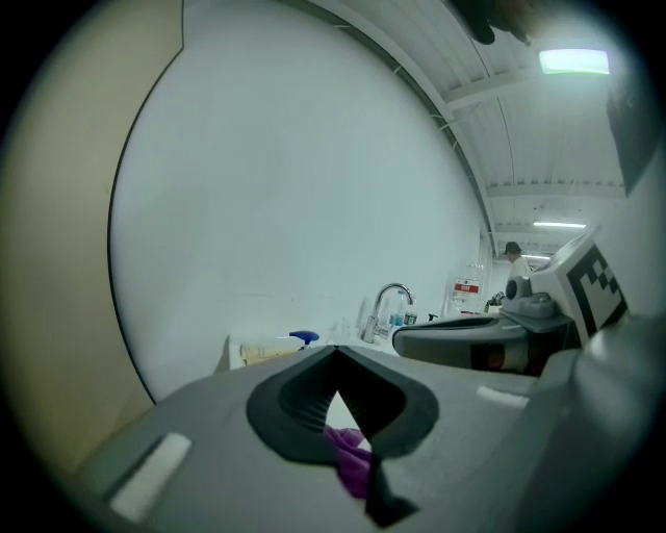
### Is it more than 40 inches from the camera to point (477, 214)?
Yes

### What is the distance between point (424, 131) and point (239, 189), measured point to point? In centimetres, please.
145.5 centimetres

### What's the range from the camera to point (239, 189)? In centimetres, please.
37.2 centimetres

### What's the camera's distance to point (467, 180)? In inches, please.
69.1 inches

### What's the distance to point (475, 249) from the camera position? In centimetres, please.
201.7 centimetres

